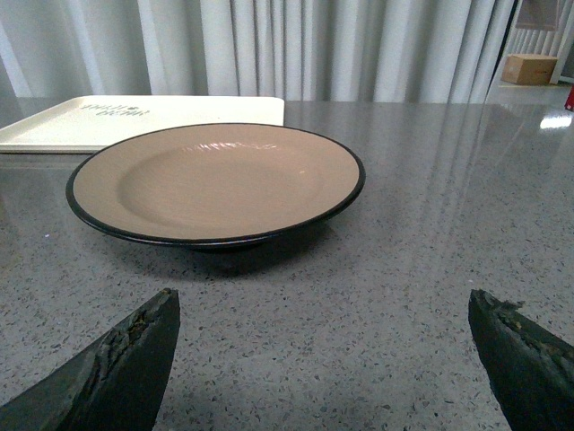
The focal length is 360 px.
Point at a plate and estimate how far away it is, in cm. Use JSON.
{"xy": [230, 184], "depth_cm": 31.9}
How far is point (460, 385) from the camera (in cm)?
17.0
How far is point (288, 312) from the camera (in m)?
0.211
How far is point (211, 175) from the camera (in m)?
0.329
